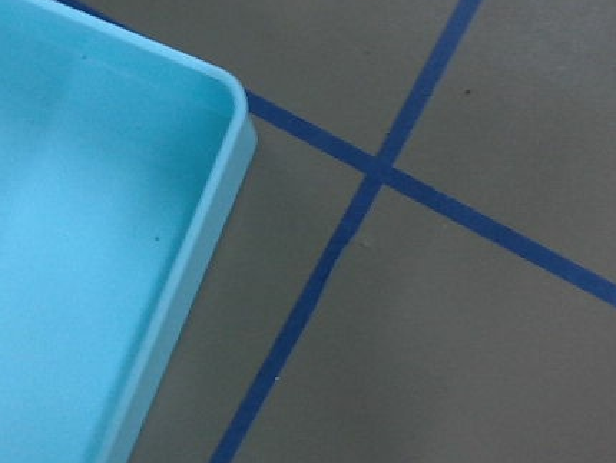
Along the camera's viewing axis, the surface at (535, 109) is 33 centimetres out.
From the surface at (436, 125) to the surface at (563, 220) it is 8 centimetres.
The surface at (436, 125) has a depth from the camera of 34 centimetres.
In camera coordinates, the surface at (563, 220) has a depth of 34 centimetres.
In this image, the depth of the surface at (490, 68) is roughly 33 centimetres.
